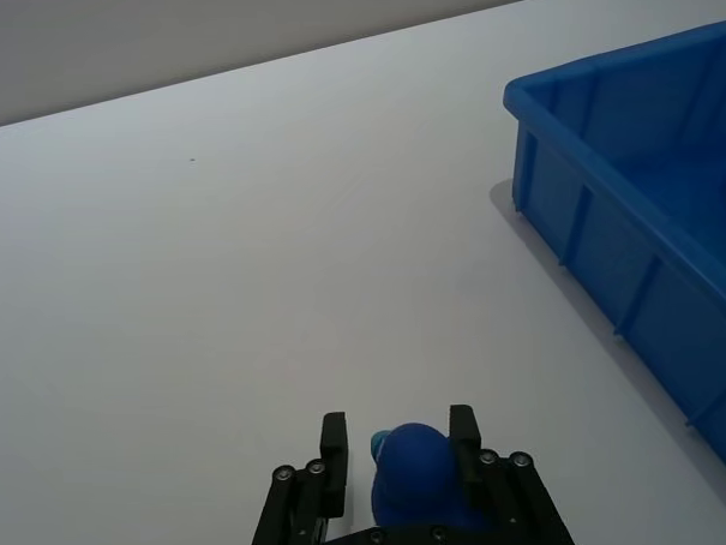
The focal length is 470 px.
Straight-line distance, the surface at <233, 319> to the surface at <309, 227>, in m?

0.072 m

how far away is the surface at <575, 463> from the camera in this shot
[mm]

180 mm

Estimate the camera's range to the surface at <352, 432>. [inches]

7.7 in

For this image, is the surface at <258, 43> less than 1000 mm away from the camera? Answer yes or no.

yes

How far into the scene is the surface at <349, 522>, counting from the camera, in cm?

17.5 cm

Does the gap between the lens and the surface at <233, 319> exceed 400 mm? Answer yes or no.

no

